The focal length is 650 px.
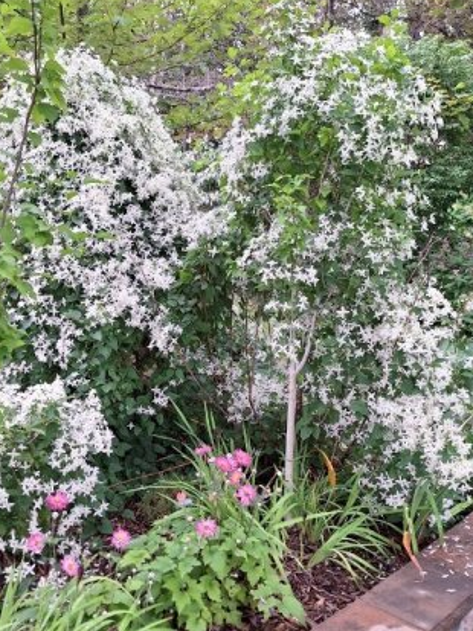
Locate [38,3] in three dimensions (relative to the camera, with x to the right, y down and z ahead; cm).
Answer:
(-41, -65, 136)

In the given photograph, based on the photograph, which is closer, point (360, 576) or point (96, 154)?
point (360, 576)

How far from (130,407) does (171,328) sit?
0.35 metres

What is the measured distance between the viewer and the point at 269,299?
2722 mm

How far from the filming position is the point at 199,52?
3.67 m

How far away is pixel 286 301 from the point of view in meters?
2.44

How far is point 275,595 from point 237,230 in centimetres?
133

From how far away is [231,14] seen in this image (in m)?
3.53

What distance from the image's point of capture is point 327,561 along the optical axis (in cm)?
221

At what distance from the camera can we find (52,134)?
2608 millimetres

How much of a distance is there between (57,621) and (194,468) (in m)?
1.24

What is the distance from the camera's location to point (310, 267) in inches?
89.8

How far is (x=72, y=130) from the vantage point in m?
2.59

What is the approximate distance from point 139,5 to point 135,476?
2385mm

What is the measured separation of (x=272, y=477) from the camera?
2.81 m

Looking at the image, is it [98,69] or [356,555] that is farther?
[98,69]

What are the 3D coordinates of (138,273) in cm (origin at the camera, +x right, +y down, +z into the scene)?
(-39, -17, 258)

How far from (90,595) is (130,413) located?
33.9 inches

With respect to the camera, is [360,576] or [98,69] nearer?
[360,576]

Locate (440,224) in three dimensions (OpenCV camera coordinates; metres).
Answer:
(1.88, -0.84, 6.04)

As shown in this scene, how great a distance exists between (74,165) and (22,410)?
39.9 inches
